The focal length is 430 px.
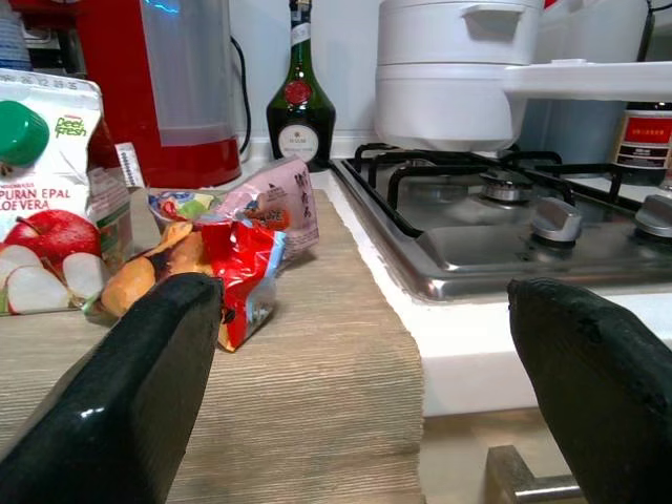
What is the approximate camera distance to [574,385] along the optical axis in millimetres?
76

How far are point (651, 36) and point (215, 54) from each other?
1.935 feet

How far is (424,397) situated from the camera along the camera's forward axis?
0.662ft

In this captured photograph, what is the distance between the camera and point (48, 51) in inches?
19.58

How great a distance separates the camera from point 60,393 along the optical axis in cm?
5.8

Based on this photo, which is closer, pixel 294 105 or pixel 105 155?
pixel 105 155

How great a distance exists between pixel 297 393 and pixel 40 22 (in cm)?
50.1

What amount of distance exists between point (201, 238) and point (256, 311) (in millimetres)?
41

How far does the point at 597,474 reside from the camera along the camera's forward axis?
0.235 feet

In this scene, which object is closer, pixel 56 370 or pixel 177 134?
pixel 56 370

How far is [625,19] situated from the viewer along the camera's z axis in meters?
0.560

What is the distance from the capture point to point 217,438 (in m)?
0.175

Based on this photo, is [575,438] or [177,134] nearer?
[575,438]

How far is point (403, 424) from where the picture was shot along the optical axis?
188 mm

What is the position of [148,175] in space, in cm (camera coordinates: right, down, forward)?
(-21.1, -7.9, 48.0)

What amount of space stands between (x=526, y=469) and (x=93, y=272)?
248 mm

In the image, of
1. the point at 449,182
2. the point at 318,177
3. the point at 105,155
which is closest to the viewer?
the point at 105,155

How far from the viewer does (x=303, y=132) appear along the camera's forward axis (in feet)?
1.938

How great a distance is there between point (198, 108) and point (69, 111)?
29.0cm

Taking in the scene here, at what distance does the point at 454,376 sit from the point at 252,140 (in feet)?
1.834

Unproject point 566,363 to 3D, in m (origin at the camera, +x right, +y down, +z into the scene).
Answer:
(0.043, 0.022, 0.078)

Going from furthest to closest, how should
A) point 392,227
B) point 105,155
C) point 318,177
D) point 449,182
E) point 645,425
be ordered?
1. point 318,177
2. point 449,182
3. point 392,227
4. point 105,155
5. point 645,425

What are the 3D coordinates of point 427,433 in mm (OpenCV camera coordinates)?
(47, 95, 215)
